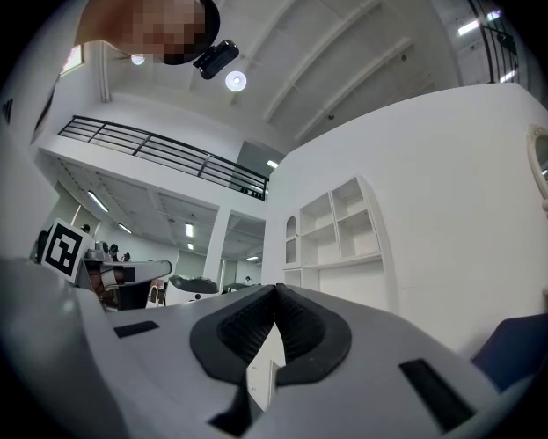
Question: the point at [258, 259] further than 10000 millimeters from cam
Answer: nope

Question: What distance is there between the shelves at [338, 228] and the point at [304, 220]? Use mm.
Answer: It's about 481 millimeters.

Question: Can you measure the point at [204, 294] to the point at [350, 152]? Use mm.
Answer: The distance is about 2109 millimeters.

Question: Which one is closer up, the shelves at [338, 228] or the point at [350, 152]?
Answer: The shelves at [338, 228] is closer to the camera.

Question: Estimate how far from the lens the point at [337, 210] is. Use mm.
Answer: 1038 millimeters from the camera.

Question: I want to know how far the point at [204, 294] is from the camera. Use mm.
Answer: Depth: 1066 millimeters.

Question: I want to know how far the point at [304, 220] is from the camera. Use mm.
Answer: I'd say 1398 millimeters.

